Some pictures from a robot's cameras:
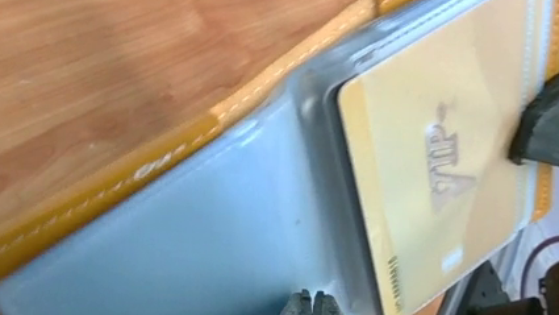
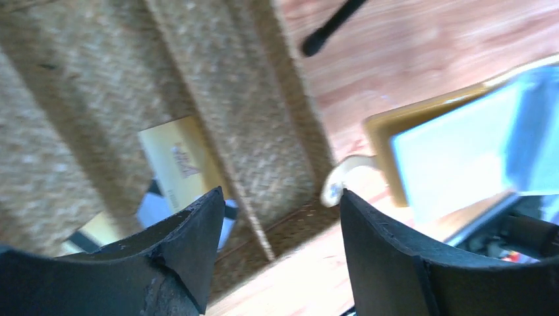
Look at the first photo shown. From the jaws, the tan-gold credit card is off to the right as seen in the photo.
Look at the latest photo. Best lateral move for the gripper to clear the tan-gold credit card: right.
